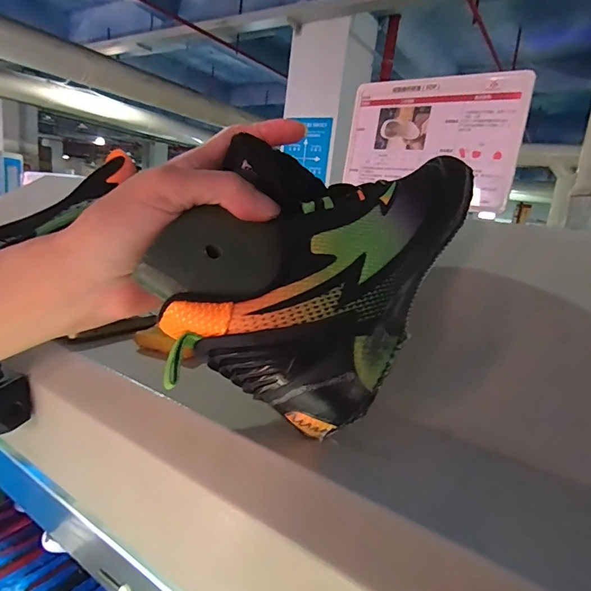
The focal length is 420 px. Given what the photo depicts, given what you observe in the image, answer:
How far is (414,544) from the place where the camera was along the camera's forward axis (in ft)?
0.522

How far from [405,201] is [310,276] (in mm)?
98

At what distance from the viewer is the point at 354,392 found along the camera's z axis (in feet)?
0.606

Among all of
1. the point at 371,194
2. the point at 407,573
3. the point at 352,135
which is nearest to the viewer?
the point at 407,573

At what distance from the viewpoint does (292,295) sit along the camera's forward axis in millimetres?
190

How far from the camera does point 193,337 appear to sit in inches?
7.35

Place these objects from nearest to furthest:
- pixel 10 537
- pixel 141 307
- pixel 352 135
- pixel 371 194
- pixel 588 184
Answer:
pixel 141 307, pixel 371 194, pixel 588 184, pixel 352 135, pixel 10 537

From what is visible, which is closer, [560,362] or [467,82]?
[560,362]

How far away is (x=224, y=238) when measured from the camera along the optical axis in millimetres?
208

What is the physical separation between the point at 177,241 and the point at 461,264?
9.50 inches

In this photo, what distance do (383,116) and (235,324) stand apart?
2.261 feet

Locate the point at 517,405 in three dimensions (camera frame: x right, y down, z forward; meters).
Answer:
(0.129, 0.064, 0.242)

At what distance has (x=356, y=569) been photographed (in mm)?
161

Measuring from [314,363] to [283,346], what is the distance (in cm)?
1.5

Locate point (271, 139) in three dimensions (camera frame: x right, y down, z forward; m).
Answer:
(-0.015, -0.097, 0.260)

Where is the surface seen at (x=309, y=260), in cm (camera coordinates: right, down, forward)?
(0.7, -1.7, 20.3)

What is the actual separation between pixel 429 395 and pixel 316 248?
0.119m

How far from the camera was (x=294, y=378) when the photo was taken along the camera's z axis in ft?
0.600

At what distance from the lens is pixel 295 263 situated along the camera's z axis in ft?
0.663

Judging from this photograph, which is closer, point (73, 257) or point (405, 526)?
point (405, 526)

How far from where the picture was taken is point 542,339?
26.9 cm

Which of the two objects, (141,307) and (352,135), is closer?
(141,307)

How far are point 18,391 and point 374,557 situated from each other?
244mm
